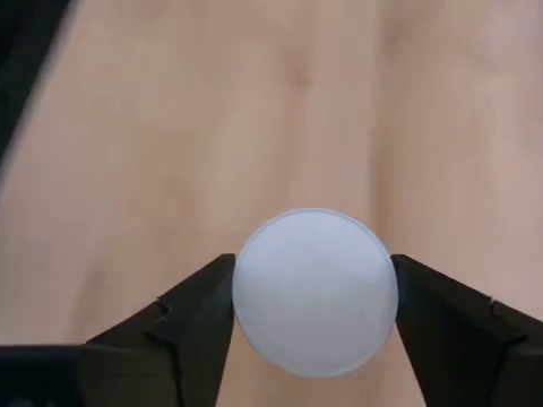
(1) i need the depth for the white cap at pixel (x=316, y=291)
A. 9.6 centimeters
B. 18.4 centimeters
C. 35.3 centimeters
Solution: A
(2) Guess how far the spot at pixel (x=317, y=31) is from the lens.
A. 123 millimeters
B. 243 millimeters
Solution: B
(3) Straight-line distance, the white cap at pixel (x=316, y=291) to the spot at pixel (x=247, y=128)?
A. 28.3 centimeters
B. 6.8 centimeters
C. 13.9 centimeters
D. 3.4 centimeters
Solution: C
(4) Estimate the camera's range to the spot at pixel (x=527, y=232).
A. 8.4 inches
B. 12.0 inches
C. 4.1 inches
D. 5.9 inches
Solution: A
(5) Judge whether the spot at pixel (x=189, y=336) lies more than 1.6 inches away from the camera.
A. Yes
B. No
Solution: A
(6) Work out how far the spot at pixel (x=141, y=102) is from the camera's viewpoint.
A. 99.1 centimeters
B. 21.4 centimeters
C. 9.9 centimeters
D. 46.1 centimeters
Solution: B
